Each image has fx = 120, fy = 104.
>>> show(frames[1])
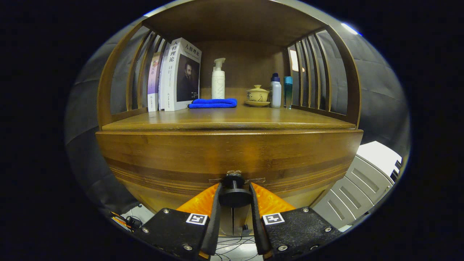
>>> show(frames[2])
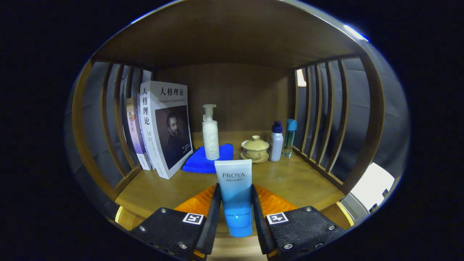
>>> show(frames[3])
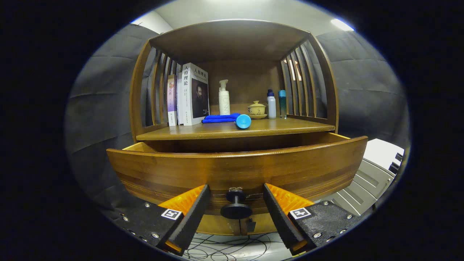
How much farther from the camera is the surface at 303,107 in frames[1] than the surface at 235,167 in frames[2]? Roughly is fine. 0.24 m
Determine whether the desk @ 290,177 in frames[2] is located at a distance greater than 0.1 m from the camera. Yes
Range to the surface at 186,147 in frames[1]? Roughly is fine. 0.13 m
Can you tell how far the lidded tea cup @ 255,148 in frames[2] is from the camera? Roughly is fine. 0.31 m
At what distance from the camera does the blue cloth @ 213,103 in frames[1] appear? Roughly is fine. 0.31 m
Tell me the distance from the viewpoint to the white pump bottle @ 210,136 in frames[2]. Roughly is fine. 0.31 m
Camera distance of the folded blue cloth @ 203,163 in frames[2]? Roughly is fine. 0.30 m
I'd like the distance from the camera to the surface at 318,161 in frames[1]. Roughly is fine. 0.15 m
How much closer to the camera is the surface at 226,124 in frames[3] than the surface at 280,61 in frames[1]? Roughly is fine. 0.06 m
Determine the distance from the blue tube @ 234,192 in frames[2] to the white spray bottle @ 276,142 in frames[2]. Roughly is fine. 0.23 m
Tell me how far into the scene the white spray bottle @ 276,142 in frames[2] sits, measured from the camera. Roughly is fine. 0.31 m
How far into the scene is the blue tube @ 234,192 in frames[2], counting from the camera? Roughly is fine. 0.12 m
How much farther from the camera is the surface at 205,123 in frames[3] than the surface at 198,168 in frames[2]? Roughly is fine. 0.13 m
